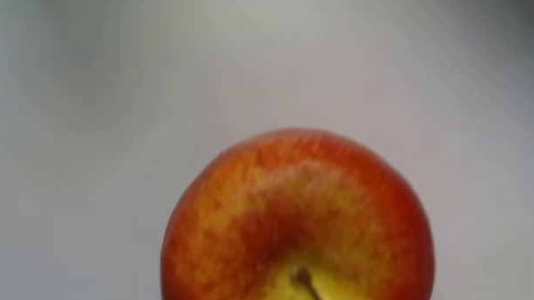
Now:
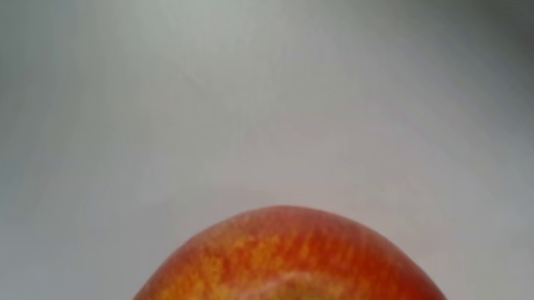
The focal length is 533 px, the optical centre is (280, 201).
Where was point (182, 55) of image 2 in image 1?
[224, 11]
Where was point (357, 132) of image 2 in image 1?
[358, 79]
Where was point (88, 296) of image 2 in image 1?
[139, 203]
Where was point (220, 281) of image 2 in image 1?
[255, 164]
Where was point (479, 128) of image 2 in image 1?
[455, 80]
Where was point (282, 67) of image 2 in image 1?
[302, 24]
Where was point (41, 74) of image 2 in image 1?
[113, 21]
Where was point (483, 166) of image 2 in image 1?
[457, 111]
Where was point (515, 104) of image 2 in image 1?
[484, 62]
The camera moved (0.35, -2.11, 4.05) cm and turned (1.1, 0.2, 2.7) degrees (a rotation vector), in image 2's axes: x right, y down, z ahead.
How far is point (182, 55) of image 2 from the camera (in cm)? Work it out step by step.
Match in image 1: (224, 11)
Lens distortion: small
With the camera's turn undone = (224, 11) rotated by (-1.1, -0.2, -2.7) degrees = (214, 25)
Shift in x = 214 - 182 = 32 px
Pixels from centre = 214 - 280 = -66 px
Depth = (focal length · move right - pixels from centre · move ahead) / shift = (533 · 0.35 - (-66) · 4.05) / 32 = (186.55 - (-267.3)) / 32 = 453.85 / 32 = 14.2 cm
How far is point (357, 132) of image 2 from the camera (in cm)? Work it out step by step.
Match in image 1: (358, 79)
Lens distortion: small
With the camera's turn undone = (358, 79) rotated by (-1.1, -0.2, -2.7) degrees = (350, 86)
Shift in y = 86 - 132 = -46 px
Pixels from centre = 86 - 201 = -115 px
Depth = (focal length · move down - pixels from centre · move ahead) / shift = (533 · (-2.11) - (-115) · 4.05) / (-46) = (-1124.63 - (-465.75)) / (-46) = -658.88 / (-46) = 14.3 cm
